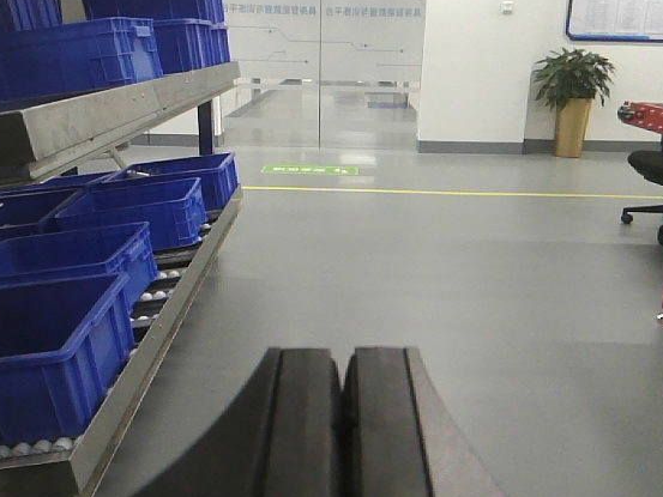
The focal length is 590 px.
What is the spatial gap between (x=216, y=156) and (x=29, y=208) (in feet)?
2.572

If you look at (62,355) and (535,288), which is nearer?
(62,355)

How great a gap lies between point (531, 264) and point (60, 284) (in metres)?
2.135

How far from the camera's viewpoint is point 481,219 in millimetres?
3434

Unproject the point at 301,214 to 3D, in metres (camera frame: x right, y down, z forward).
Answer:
(-0.176, -0.198, 3.463)

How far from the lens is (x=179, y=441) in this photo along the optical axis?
5.096 feet

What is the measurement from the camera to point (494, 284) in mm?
2547

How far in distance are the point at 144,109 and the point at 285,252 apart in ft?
5.409

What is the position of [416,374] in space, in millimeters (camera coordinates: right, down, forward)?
(16, 23, 108)

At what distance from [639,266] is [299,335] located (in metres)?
1.718

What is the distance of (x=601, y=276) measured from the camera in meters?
2.652

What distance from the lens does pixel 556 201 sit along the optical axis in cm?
382.9

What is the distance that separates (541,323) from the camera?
219.8 cm

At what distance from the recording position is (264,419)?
9.4 centimetres

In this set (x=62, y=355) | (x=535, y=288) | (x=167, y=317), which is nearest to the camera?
(x=62, y=355)

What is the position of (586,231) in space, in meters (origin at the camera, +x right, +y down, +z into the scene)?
(1.406, -0.093, 3.234)

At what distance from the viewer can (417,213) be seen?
3.523 metres

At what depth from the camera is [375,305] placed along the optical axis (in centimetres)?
232.2

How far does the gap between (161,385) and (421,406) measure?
1.812 meters

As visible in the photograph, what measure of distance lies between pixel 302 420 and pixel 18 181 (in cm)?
83.1

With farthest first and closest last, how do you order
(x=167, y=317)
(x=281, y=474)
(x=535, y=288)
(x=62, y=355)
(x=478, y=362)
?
(x=535, y=288)
(x=478, y=362)
(x=167, y=317)
(x=62, y=355)
(x=281, y=474)

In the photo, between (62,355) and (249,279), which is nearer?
(62,355)
